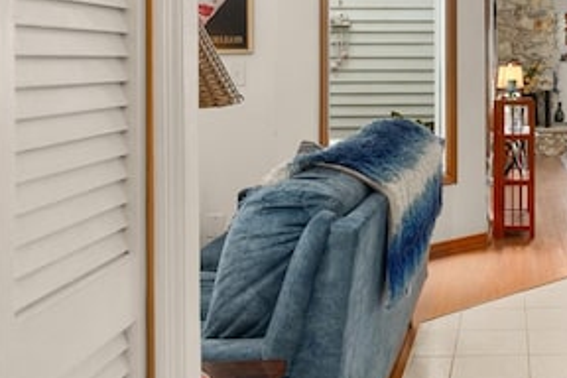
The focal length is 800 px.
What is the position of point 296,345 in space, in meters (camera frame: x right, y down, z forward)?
(0.03, 0.37, 1.95)

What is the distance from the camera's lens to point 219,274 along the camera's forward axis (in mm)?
2074

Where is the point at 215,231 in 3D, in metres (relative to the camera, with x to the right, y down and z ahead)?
(-0.35, 0.22, 4.42)

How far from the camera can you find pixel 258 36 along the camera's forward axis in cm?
432

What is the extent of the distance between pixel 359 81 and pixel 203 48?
363 cm

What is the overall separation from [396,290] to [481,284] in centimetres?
234

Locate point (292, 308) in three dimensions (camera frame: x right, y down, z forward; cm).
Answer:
(2, 28, 193)

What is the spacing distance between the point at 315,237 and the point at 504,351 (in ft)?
6.70

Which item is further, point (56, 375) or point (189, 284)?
point (189, 284)

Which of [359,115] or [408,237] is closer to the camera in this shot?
[408,237]

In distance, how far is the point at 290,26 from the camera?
434 centimetres

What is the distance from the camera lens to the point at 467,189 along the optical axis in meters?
5.30

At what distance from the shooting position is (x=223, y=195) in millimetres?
4407

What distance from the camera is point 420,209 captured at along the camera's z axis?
9.01ft

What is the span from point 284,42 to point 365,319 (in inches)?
94.7

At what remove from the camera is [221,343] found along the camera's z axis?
77.2 inches

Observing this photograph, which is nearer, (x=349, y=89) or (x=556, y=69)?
(x=349, y=89)

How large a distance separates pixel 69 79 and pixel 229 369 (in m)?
1.11

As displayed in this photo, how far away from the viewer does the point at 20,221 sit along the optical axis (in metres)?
0.79

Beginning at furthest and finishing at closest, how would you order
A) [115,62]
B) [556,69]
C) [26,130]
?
1. [556,69]
2. [115,62]
3. [26,130]

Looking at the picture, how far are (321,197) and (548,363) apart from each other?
194 cm

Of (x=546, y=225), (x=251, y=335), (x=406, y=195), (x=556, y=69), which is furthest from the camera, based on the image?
(x=556, y=69)

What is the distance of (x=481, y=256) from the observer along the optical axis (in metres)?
5.25
